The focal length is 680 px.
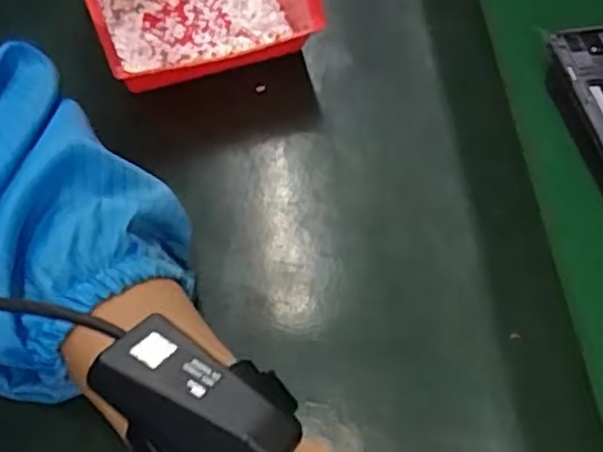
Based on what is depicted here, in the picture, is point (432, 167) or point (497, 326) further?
point (432, 167)

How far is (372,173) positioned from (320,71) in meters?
0.09

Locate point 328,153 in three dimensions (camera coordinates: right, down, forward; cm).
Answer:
(1.7, -4.1, 39.6)

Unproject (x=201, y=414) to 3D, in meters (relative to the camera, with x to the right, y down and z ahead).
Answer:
(-0.031, 0.062, 0.223)

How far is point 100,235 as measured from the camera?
30.2 cm

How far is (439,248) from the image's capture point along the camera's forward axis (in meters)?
0.36

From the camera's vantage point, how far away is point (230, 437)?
217 millimetres

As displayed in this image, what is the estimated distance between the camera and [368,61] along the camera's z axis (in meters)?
0.44

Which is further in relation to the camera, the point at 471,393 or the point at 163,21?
the point at 163,21

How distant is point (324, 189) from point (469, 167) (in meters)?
0.09

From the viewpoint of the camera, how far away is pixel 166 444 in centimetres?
23.4

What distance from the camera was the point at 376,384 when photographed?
1.067 ft

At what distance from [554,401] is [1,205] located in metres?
0.26

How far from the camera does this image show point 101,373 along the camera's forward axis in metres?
0.24

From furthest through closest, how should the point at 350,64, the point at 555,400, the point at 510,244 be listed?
the point at 350,64, the point at 510,244, the point at 555,400

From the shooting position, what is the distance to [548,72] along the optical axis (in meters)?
0.44

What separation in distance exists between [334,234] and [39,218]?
143 millimetres

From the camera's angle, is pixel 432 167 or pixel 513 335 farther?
pixel 432 167

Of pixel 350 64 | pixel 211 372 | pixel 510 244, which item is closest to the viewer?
pixel 211 372

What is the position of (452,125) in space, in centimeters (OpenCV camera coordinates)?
(9.2, -6.0, 40.5)

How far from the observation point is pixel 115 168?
32.4 cm

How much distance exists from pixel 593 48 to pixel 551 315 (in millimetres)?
200

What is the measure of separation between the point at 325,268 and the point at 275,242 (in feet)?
0.10
